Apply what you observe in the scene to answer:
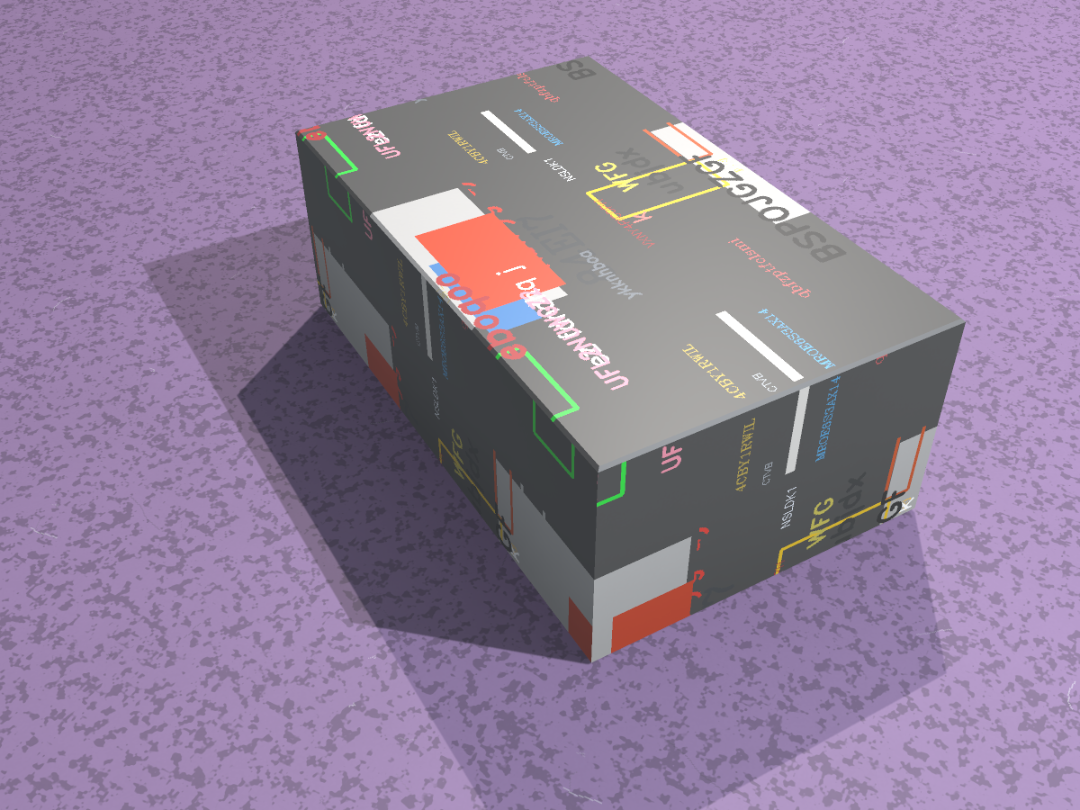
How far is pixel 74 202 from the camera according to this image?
445 millimetres

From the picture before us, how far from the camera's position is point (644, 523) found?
263mm

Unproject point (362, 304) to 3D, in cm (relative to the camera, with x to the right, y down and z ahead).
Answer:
(-5.2, -2.9, 35.3)

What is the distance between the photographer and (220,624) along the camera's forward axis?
0.295 metres

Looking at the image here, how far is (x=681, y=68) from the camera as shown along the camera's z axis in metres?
0.528

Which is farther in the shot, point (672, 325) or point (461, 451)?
point (461, 451)

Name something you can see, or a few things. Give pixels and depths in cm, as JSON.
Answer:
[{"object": "box", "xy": [623, 341], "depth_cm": 27.7}]

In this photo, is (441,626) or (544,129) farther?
(544,129)

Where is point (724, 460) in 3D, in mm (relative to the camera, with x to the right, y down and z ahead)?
(40, 12, 265)

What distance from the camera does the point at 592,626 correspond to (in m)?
0.276

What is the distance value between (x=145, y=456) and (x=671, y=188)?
0.537 ft

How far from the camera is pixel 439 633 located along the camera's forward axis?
0.293 meters

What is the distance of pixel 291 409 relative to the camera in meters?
0.356

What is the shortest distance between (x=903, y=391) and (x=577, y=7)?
0.353 m

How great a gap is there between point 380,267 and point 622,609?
0.115m

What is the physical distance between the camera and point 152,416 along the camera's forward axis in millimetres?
354

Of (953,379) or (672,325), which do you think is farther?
(953,379)

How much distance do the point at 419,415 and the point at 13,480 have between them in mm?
112
